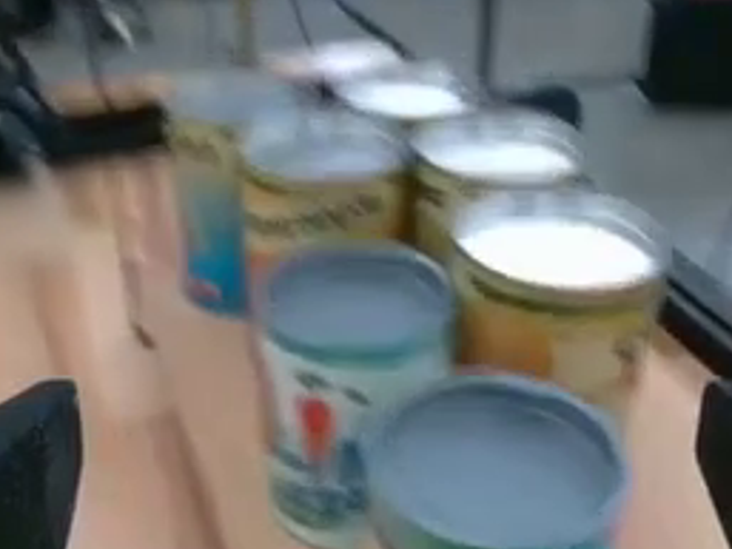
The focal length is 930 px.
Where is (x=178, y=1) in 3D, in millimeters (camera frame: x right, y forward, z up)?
(-688, 3313, 998)

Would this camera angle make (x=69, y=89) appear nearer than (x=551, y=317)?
No

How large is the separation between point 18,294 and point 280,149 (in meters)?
0.251

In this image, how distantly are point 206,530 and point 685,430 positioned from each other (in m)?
0.198

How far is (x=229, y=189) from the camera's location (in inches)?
14.85

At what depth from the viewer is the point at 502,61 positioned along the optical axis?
3.244m

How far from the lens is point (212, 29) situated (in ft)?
10.494

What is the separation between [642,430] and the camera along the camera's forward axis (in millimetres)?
374

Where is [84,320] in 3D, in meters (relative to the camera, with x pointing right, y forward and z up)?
(-0.158, 0.509, -0.025)

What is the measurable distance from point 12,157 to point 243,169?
0.369 metres

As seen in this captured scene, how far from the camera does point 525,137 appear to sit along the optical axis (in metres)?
0.368

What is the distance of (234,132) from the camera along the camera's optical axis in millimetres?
375

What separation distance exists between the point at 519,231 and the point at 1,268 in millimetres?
373

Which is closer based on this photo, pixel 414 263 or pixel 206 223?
pixel 414 263

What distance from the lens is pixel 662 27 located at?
2615 millimetres

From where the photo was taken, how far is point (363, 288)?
304 millimetres

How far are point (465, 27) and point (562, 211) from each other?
10.710 ft

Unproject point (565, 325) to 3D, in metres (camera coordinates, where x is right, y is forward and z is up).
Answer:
(0.059, 0.278, -0.015)

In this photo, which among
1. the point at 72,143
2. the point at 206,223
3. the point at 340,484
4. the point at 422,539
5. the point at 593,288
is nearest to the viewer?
the point at 422,539

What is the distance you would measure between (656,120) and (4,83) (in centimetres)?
245.4

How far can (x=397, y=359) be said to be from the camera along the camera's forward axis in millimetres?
273

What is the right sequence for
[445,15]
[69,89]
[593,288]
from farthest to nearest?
1. [445,15]
2. [69,89]
3. [593,288]

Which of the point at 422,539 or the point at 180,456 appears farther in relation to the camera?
the point at 180,456
